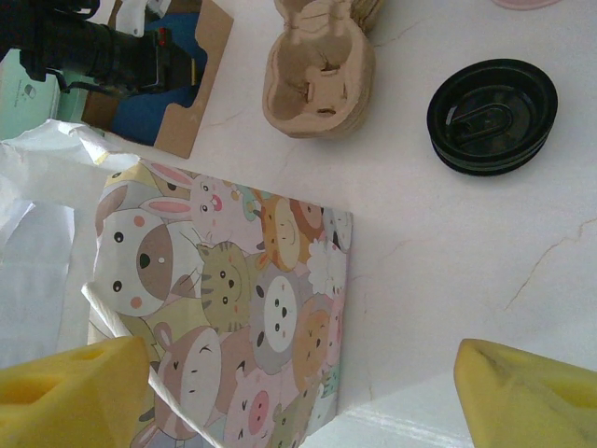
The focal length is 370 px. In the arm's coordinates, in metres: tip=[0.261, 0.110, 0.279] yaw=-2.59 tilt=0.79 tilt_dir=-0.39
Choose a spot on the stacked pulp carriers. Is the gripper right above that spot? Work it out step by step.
Stacked pulp carriers: at (317, 79)
Where the gripper would land: (453, 301)
Offset right in the picture ≈ -0.116 m
Offset up in the picture ≈ 0.224 m
Picture right, in the arm's axes = (cos(yaw), sin(yaw)) = (cos(-2.59), sin(-2.59)) = (-0.852, -0.524)
Picture up, in the arm's axes = (-sin(yaw), cos(yaw)) = (0.524, -0.852)
Move = offset right × picture right + offset up × picture up = -0.116 × (-0.852, -0.524) + 0.224 × (0.524, -0.852) = (0.216, -0.130) m
Goal = tip + move = (0.261, 0.110) + (0.216, -0.130) = (0.477, -0.020) m
Distance to move = √(0.216² + (-0.130)²) = 0.252 m
Lined up (within 0.02 m)? 0.252 ≥ 0.02, so no
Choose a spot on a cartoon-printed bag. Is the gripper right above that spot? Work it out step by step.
Cartoon-printed bag: at (233, 280)
Where the gripper would land: (453, 301)
Offset right in the picture ≈ -0.094 m
Offset up in the picture ≈ 0.018 m
Picture right, in the arm's axes = (cos(yaw), sin(yaw)) = (cos(-2.59), sin(-2.59)) = (-0.852, -0.524)
Picture up, in the arm's axes = (-sin(yaw), cos(yaw)) = (0.524, -0.852)
Move = offset right × picture right + offset up × picture up = -0.094 × (-0.852, -0.524) + 0.018 × (0.524, -0.852) = (0.090, 0.034) m
Goal = tip + move = (0.261, 0.110) + (0.090, 0.034) = (0.351, 0.144) m
Distance to move = √(0.090² + 0.034²) = 0.096 m
Lined up (within 0.02 m)? 0.096 ≥ 0.02, so no
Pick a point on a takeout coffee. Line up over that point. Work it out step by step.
Takeout coffee: at (492, 115)
Where the gripper would land: (453, 301)
Offset right in the picture ≈ 0.041 m
Offset up in the picture ≈ 0.152 m
Picture right, in the arm's axes = (cos(yaw), sin(yaw)) = (cos(-2.59), sin(-2.59)) = (-0.852, -0.524)
Picture up, in the arm's axes = (-sin(yaw), cos(yaw)) = (0.524, -0.852)
Move = offset right × picture right + offset up × picture up = 0.041 × (-0.852, -0.524) + 0.152 × (0.524, -0.852) = (0.045, -0.151) m
Goal = tip + move = (0.261, 0.110) + (0.045, -0.151) = (0.306, -0.041) m
Distance to move = √(0.045² + (-0.151)²) = 0.158 m
Lined up before moving (within 0.02 m)? 0.158 ≥ 0.02, so no
